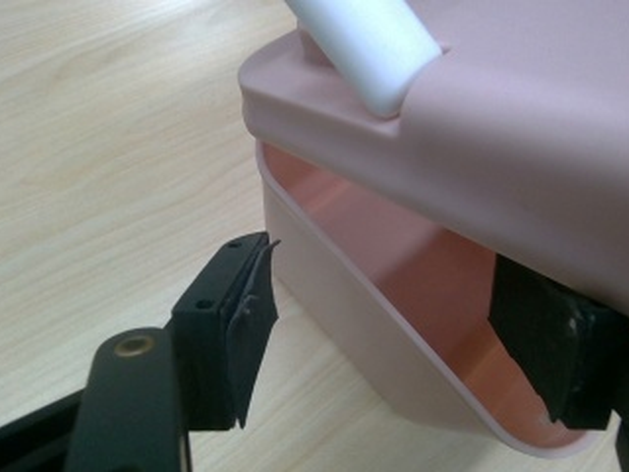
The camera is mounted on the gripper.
Let me know the depth of the box wall at pixel [356, 305]. Measure in m.

0.176 metres

From the camera, how far is point [486, 268]? Measure in m.

0.284 metres

How far is point [71, 126] from me, looking through this camera? Measure in m.

0.291 metres

depth from camera for point [565, 335]
Measure in m.

0.071 metres

Which has the larger distance to the camera, point [217, 126] or point [32, 229]?

point [217, 126]

Need depth of point [309, 378] from the camera. Measure in m.

0.250 metres

how far between point [14, 217] and point [217, 126]
Measure in m.

0.134 metres

